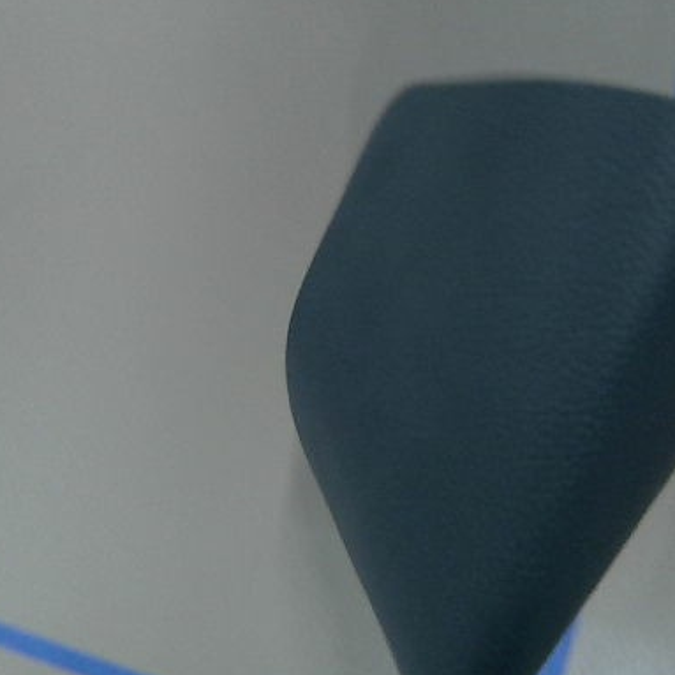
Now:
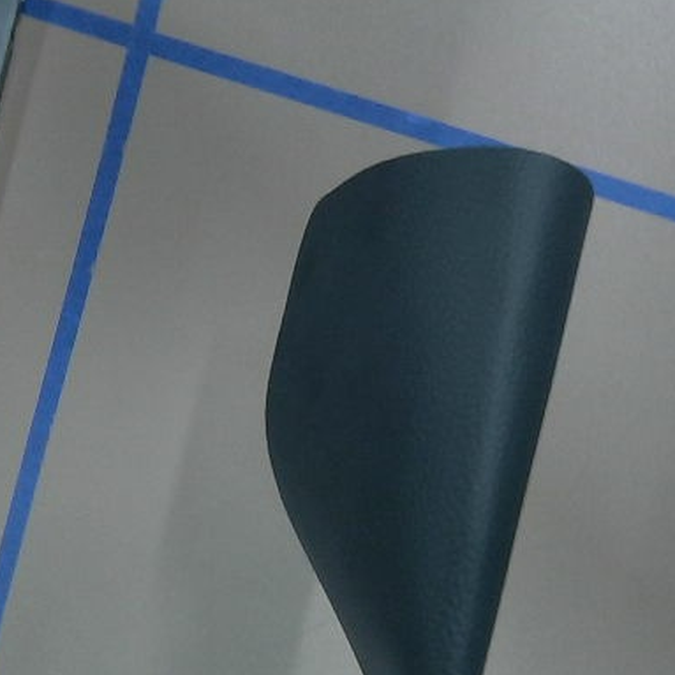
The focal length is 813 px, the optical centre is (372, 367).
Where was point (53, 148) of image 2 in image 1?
out of view
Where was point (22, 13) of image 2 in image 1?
out of view
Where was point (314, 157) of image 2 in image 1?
out of view
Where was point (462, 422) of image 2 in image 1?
moved
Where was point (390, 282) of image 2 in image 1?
moved
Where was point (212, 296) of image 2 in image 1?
out of view
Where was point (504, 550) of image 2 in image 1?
on the gripper
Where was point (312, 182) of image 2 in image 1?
out of view
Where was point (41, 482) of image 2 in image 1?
out of view
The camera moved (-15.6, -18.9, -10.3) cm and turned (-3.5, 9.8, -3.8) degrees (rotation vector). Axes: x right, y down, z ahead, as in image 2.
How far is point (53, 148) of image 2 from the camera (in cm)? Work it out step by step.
Same point in image 1: out of view, so can't triangulate
Estimated depth ≈ 36.8 cm
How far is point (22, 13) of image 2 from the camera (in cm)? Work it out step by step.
Same point in image 1: out of view, so can't triangulate
Estimated depth ≈ 35.9 cm
